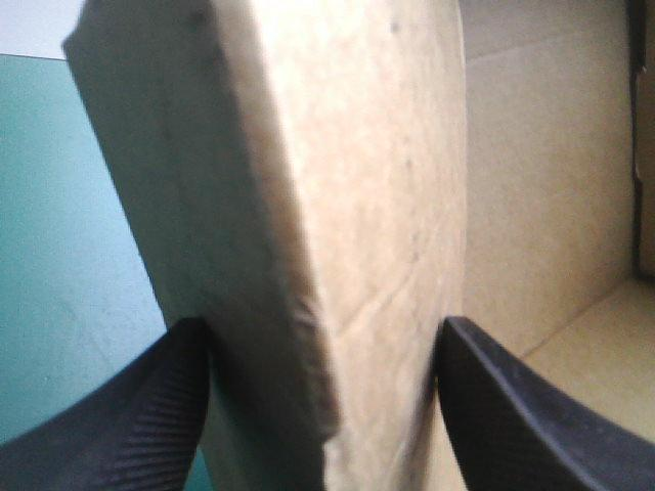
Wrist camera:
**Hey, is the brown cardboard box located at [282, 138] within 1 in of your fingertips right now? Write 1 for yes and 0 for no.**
0

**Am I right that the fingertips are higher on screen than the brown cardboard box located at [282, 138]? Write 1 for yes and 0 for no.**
0

